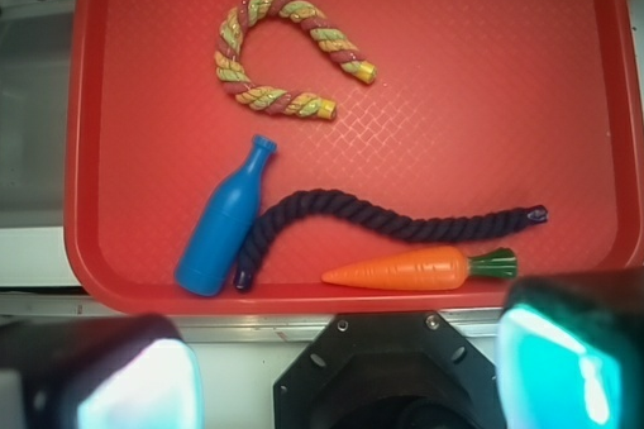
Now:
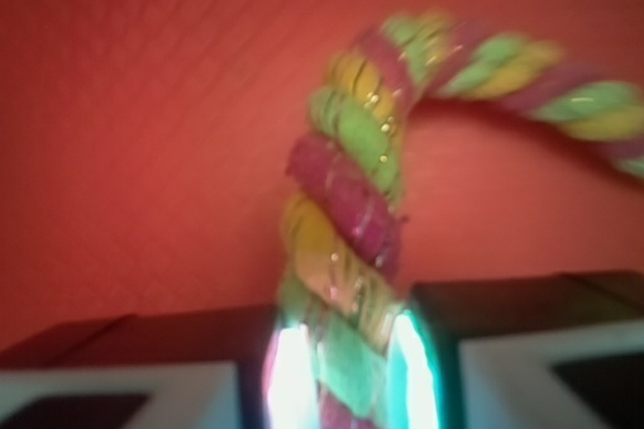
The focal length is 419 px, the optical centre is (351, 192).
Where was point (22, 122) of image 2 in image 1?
[177, 0]
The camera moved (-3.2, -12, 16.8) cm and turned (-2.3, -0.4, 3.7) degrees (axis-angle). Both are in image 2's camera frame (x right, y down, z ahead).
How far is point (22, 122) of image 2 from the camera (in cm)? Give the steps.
Same point in image 1: (177, 0)
Lens distortion: too large to triangulate
Depth by eye ≈ 12.0 cm
